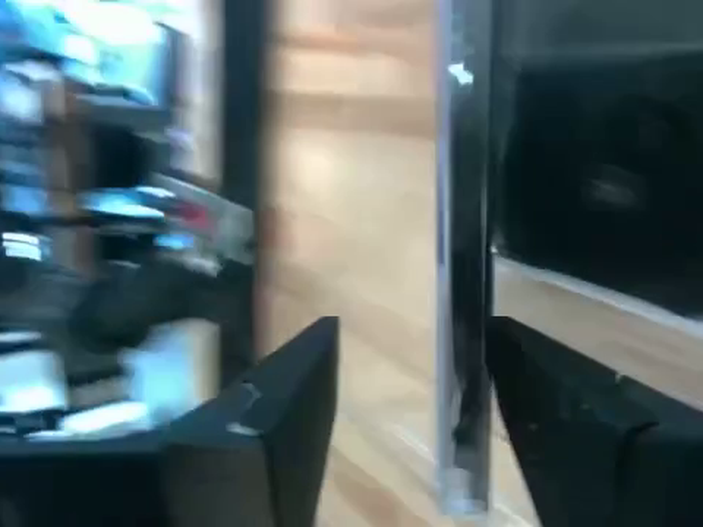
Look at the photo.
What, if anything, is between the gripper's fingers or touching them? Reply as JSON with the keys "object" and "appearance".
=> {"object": "a bar or edge, possibly a handle", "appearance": "long, straight, dark and shiny"}
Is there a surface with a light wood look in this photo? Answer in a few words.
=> Yes, there is.
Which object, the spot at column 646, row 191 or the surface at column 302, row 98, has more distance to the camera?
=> The surface at column 302, row 98.
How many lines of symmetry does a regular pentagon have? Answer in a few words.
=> Five lines of symmetry.
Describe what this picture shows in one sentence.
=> A blurry close-up shows two black gripper fingers on either side of a shiny dark bar, with a pale wooden surface behind it, a black panel on the right and a cluttered, out-of-focus area on the left.
